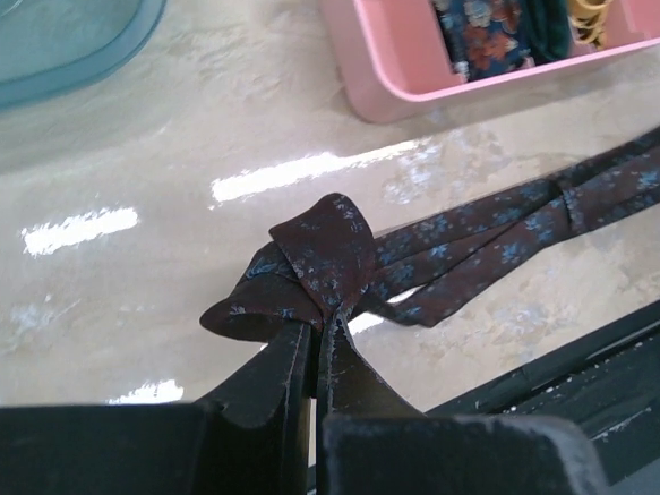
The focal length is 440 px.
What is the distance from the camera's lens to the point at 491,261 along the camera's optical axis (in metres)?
0.377

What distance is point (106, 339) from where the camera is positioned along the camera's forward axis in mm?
311

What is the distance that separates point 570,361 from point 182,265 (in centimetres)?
35.8

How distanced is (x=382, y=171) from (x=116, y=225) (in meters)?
0.206

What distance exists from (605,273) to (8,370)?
501 millimetres

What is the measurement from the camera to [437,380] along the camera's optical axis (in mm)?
373

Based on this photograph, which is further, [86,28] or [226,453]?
[86,28]

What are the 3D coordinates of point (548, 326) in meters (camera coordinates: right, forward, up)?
(0.203, 0.403, -0.074)

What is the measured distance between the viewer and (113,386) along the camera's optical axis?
31.1 centimetres

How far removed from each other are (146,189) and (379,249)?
18.1cm

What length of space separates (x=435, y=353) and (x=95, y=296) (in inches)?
10.49

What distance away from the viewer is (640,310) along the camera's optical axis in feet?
1.413

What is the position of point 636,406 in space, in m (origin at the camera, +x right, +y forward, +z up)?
(0.301, 0.420, -0.156)

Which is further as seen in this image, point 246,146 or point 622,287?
point 622,287

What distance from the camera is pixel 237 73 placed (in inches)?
13.30

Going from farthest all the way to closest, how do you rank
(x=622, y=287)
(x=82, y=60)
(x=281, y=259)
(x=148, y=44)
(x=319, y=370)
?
(x=622, y=287)
(x=148, y=44)
(x=82, y=60)
(x=281, y=259)
(x=319, y=370)

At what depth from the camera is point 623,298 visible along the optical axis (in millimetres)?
426

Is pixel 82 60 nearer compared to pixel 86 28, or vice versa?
pixel 82 60

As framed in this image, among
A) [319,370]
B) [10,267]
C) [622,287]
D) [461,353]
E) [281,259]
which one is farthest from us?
[622,287]

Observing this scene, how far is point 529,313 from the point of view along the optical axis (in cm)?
39.8

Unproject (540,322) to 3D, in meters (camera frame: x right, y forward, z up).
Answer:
(0.195, 0.401, -0.069)

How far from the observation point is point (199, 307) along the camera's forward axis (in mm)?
327

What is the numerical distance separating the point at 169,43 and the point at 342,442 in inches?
14.10
